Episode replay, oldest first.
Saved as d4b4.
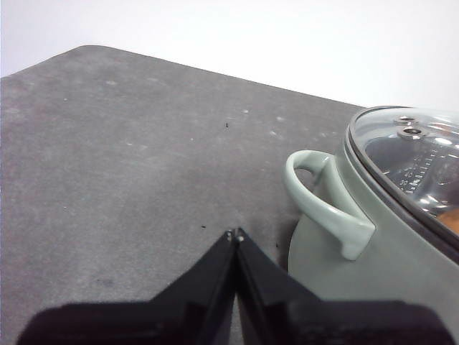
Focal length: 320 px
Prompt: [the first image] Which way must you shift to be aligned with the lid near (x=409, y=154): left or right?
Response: right

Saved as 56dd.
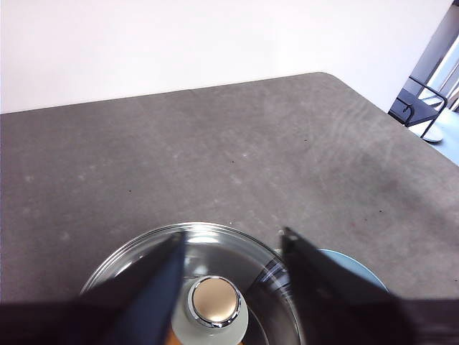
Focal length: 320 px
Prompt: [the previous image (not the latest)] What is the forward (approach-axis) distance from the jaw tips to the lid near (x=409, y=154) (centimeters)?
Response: 14.9

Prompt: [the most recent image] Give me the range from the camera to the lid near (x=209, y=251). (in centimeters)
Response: 40.3

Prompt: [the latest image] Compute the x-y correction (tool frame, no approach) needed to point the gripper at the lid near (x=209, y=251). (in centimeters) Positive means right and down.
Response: (-3.2, +16.1)

